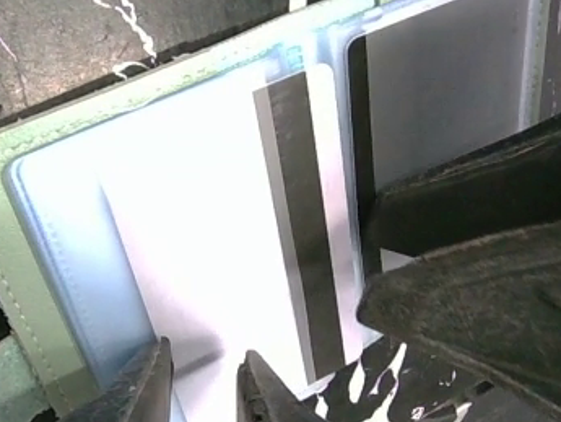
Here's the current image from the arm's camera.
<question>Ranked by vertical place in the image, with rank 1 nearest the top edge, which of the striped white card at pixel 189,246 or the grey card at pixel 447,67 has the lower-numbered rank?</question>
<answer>the grey card</answer>
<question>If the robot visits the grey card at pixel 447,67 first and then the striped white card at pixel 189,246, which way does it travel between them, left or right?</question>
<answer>left</answer>
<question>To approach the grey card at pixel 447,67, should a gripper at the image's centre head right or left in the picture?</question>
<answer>right</answer>
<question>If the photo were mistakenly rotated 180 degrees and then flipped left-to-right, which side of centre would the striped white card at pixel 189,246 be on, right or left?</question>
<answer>left</answer>
